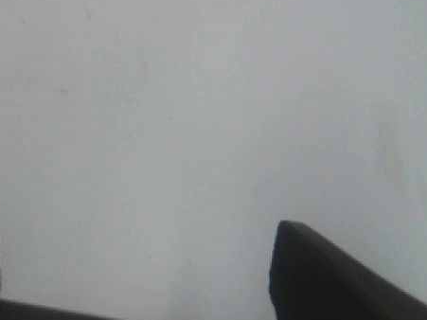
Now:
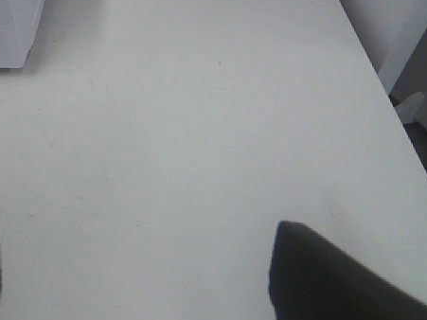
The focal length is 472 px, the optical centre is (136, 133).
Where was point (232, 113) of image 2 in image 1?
[296, 6]
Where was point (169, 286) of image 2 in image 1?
[196, 184]
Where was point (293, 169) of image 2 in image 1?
[351, 81]
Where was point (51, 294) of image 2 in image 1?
[77, 174]
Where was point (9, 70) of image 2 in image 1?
out of view
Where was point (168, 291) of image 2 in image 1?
[194, 189]
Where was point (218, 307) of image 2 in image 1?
[242, 212]
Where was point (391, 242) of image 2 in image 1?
out of view
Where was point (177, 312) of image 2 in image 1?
[200, 211]
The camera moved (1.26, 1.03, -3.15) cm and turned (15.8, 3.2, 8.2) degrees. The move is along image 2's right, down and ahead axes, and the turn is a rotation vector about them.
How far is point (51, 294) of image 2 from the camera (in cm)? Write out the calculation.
Match in image 1: (77, 174)
Lens distortion: small
With the camera's turn undone = (77, 174) rotated by (-15.8, -3.2, -8.2) degrees = (62, 323)
Parallax in y = 323 - 294 = 29 px
Pixels from centre = 323 - 133 = 190 px
Depth = (focal length * move down - pixels from centre * move ahead) / parallax = (472 * 1.03 - 190 * (-3.15)) / 29 = (486.16 - (-598.5)) / 29 = 1084.66 / 29 = 37.4 cm
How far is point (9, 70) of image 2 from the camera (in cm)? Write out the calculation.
Match in image 1: out of view, so can't triangulate
Depth: about 54.5 cm
